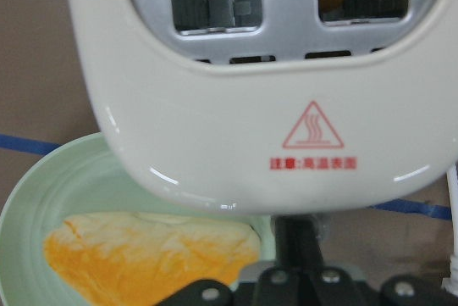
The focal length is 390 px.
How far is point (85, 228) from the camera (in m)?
0.252
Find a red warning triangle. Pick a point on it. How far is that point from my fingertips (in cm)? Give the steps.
Where the fingertips would meet: pixel (293, 247), depth ≈ 16.0 cm
Red warning triangle: pixel (311, 132), depth ≈ 11.2 cm
Forward = object depth - fingertip depth = 11.2 - 16.0 = -4.8 cm
Right of the fingertips ≈ 0.2 cm
Down from the fingertips ≈ -5.1 cm
Total distance = sqrt(forward^2 + right^2 + down^2) = sqrt((-4.8)^2 + 0.2^2 + (-5.1)^2) = 7.0 cm
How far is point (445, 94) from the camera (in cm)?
11.2
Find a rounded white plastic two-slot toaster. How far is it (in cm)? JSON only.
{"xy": [246, 97], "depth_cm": 11.1}
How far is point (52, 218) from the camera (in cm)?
27.4
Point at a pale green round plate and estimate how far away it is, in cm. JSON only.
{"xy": [79, 179], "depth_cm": 27.1}
